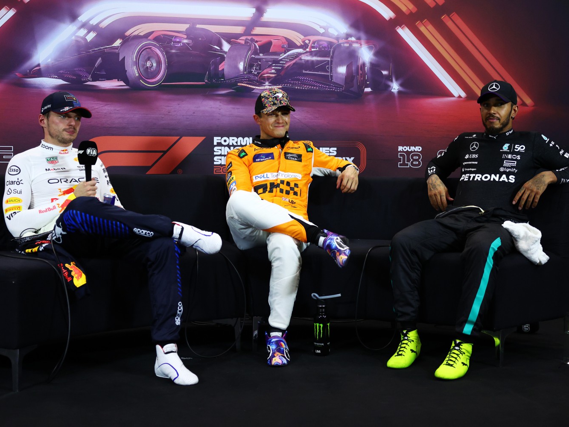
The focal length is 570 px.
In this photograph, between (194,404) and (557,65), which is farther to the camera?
(557,65)

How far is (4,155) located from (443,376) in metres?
2.83

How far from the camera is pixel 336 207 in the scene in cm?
318

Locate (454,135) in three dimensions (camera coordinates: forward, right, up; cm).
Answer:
(411, 123, 56)

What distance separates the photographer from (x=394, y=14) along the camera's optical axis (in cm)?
407

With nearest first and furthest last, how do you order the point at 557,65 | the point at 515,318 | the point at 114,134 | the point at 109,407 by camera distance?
the point at 109,407
the point at 515,318
the point at 114,134
the point at 557,65

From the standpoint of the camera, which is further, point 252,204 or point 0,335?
point 252,204

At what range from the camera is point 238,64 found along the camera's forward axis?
383 centimetres

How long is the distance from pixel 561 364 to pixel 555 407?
2.10ft

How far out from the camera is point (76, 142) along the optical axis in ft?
11.5

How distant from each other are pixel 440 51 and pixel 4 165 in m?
3.09

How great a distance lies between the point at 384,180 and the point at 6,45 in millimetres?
2435

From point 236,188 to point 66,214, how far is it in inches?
33.5

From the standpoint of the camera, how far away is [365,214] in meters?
3.19

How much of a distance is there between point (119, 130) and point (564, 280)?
2.71m

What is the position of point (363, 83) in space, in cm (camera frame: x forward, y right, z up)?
(402, 56, 92)

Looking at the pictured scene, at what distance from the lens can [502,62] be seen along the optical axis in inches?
167

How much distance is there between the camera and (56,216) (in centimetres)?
254

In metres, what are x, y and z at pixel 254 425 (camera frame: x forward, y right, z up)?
(1.79, -0.10, -0.67)

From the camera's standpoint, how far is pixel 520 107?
4.27 m

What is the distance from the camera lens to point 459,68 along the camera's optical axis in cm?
419

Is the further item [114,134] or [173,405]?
[114,134]

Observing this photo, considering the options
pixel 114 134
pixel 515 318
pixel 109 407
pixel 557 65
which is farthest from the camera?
pixel 557 65
